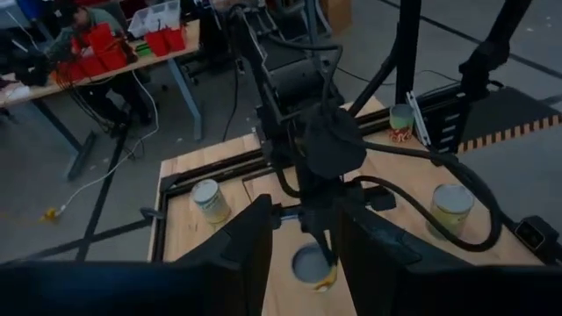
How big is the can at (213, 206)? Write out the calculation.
Real size ≈ 11.0 cm
Edge pixels: (201, 182), (220, 221)
Apparent size = √((220 − 201)² + (221 − 182)²) = 43 px
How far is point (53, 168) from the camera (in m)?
2.83
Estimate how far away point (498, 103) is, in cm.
203.5
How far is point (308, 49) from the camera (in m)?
0.37
